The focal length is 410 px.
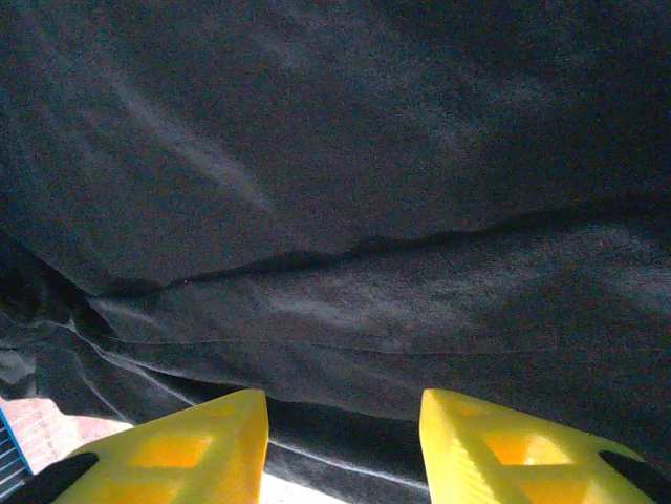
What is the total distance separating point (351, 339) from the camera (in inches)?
7.11

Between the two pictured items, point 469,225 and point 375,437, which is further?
point 375,437

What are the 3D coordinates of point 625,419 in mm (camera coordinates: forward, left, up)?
(133, -95, -54)

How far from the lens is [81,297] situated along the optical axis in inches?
12.43

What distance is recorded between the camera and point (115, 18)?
0.646 ft

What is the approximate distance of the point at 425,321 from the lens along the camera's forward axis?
0.159m

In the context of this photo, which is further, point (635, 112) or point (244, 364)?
point (244, 364)

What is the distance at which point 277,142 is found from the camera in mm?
169

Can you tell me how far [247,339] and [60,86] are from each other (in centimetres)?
18.7

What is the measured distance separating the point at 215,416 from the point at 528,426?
56 millimetres

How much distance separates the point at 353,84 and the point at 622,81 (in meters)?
0.080

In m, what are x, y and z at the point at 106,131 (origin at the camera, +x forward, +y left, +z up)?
(0.230, 0.130, 0.070)

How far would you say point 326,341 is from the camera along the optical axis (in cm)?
18.9

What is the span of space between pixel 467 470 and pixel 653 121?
0.102m

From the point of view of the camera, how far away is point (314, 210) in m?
0.168

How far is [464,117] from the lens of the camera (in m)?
0.129

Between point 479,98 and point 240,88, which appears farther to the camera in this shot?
point 240,88

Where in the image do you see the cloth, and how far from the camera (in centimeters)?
(337,158), 15.7 centimeters
